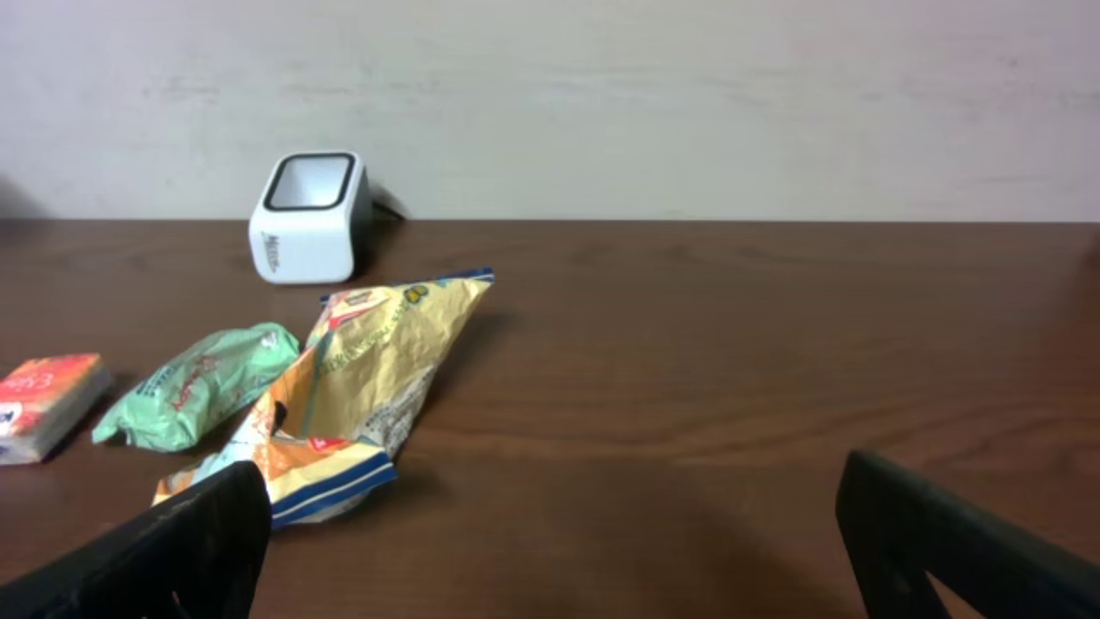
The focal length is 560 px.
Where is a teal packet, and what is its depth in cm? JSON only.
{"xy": [227, 368], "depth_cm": 34.7}
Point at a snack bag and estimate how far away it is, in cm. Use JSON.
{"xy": [341, 398], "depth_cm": 32.4}
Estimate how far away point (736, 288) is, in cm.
47.1
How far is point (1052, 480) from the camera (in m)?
0.292
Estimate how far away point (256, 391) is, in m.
0.364
